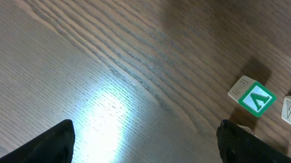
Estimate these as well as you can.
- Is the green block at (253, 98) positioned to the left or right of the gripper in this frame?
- Hmm, right.
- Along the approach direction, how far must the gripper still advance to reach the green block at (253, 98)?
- Roughly 8.9 centimeters.
